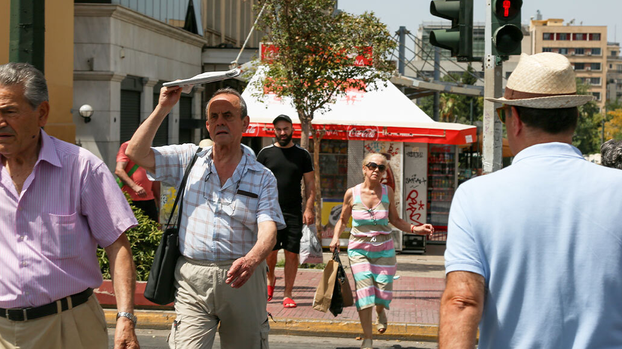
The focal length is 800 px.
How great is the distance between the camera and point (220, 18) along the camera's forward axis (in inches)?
1258

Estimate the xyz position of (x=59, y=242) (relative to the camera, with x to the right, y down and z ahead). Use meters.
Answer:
(-1.02, 0.27, 3.26)

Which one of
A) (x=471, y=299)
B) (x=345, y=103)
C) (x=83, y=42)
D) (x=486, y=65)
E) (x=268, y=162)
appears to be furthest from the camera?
(x=83, y=42)

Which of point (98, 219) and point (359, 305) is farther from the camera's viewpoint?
point (359, 305)

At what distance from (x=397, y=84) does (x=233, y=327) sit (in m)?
14.7

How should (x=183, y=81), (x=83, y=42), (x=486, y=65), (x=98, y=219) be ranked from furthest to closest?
(x=83, y=42) > (x=486, y=65) > (x=183, y=81) > (x=98, y=219)

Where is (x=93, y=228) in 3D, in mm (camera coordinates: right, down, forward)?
(-913, 227, 3381)

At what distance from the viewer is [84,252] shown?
3333mm

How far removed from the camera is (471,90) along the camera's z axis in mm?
20113

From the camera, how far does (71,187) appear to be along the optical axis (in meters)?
3.33

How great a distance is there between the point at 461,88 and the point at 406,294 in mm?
10602

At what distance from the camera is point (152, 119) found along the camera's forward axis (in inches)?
170

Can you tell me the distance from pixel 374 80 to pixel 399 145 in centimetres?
171

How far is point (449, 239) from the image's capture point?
239cm

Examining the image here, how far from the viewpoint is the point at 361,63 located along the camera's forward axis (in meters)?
13.9

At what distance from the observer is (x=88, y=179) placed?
11.0 ft

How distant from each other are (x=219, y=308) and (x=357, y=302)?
125 inches

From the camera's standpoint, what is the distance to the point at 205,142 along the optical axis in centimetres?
779

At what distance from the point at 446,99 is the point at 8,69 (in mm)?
65511

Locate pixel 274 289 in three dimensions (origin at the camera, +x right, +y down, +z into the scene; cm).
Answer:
(-45, 144, 1008)

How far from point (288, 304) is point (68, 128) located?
1193 cm

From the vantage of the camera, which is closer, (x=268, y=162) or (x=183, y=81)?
(x=183, y=81)

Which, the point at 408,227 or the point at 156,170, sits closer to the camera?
the point at 156,170
